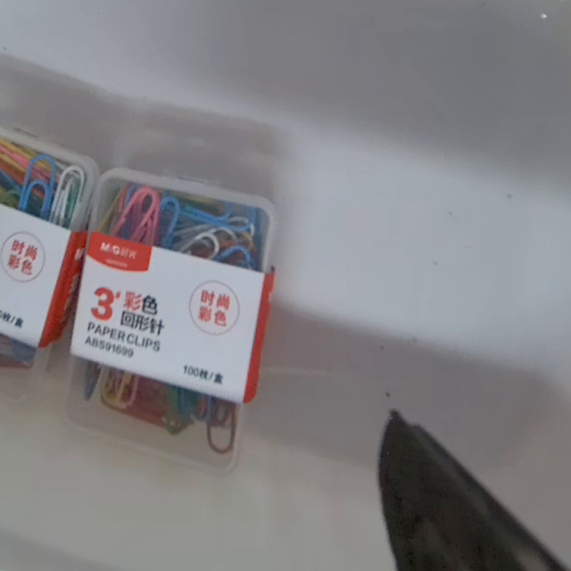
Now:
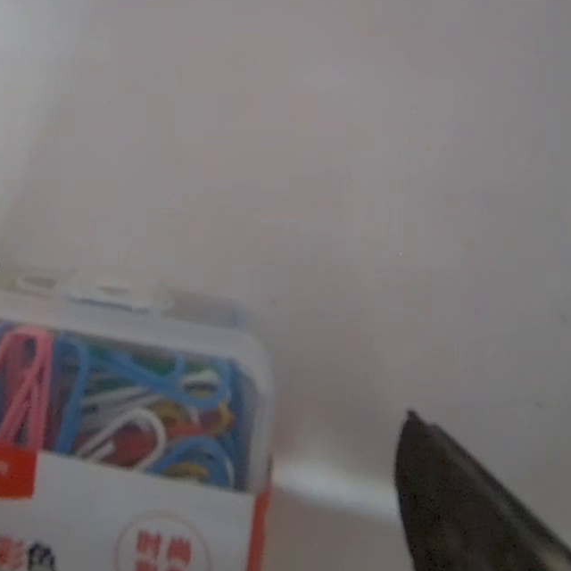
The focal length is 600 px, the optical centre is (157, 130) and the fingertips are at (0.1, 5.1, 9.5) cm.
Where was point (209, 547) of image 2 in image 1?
[239, 300]
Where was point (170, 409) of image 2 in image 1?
[222, 234]
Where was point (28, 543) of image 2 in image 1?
[143, 296]
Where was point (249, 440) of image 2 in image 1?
[260, 249]
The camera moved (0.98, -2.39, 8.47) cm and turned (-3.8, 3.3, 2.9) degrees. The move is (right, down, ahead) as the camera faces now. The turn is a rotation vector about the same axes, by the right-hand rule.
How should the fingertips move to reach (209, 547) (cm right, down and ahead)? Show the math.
Match in image 1: (239, 300)
Lens distortion: small
With the camera's turn undone = (239, 300) rotated by (3.8, -3.3, -2.9) degrees = (210, 253)
Disparity in y = 253 - 547 = -294 px
Pixels from centre = 253 - 130 = 123 px
Depth = (focal length × move down - pixels from centre × move ahead) / disparity = (600 × (-2.39) - 123 × 8.47) / (-294) = (-1434 - 1041.81) / (-294) = -2475.81 / (-294) = 8.4 cm
Right of the camera ≈ 0.7 cm
Down from the camera ≈ 5.5 cm
Offset = (right, down, depth) - fingertips = (0.7, 5.5, 8.4) - (0.1, 5.1, 9.5) = (0.6, 0.4, -1.1) cm
Between the fingers? yes
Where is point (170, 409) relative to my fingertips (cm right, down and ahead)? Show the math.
Match in image 1: (222, 234)
Lens distortion: small
With the camera's turn undone = (222, 234) rotated by (3.8, -3.3, -2.9) degrees = (191, 191)
Disparity in y = 191 - 409 = -218 px
Pixels from centre = 191 - 130 = 61 px
Depth = (focal length × move down - pixels from centre × move ahead) / disparity = (600 × (-2.39) - 61 × 8.47) / (-218) = (-1434 - 516.67) / (-218) = -1950.67 / (-218) = 8.9 cm
Right of the camera ≈ 0.2 cm
Down from the camera ≈ 3.9 cm
Offset = (right, down, depth) - fingertips = (0.2, 3.9, 8.9) - (0.1, 5.1, 9.5) = (0.1, -1.2, -0.6) cm
Between the fingers? maybe
